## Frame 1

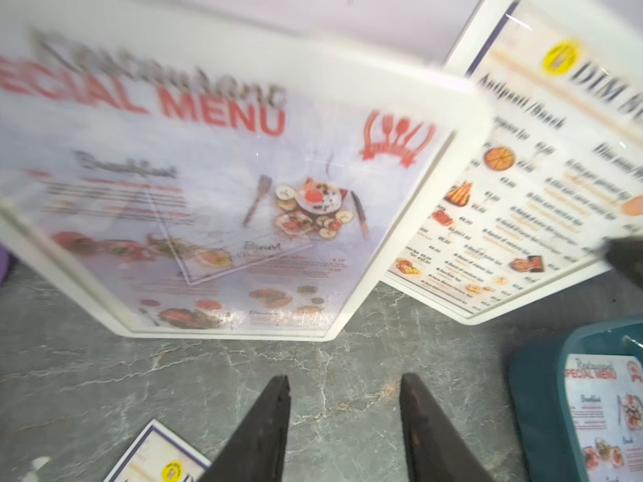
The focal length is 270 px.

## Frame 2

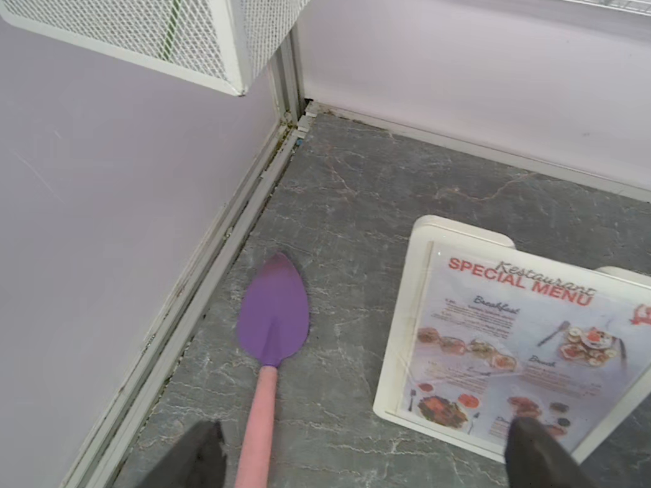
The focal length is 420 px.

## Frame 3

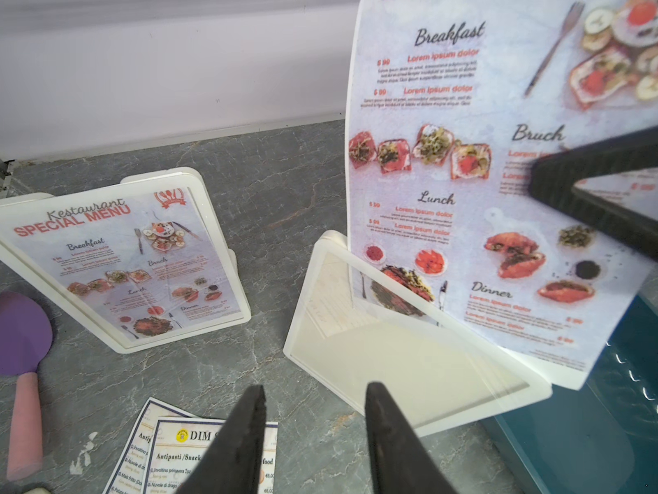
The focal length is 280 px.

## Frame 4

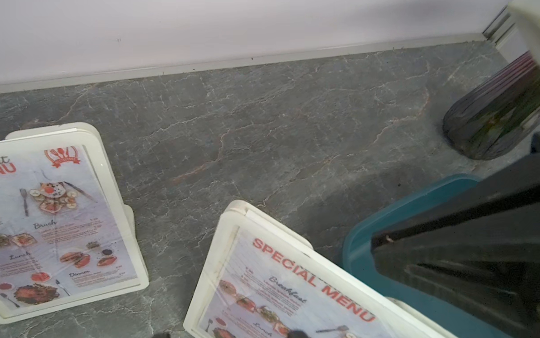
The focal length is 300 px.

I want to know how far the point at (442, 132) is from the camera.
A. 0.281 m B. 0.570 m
B
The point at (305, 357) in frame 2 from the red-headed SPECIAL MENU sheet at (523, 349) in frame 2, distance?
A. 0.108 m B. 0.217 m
B
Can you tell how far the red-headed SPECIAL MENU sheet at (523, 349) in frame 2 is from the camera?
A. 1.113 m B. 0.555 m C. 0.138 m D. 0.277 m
D
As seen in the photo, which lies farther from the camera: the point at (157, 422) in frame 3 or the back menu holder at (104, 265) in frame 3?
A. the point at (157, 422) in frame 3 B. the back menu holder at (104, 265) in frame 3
A
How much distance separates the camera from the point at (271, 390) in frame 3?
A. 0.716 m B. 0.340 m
B
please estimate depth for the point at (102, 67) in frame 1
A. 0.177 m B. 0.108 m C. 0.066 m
C
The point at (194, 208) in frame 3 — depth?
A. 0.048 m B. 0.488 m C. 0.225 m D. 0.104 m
C
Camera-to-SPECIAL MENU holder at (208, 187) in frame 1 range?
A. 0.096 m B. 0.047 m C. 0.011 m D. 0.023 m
A
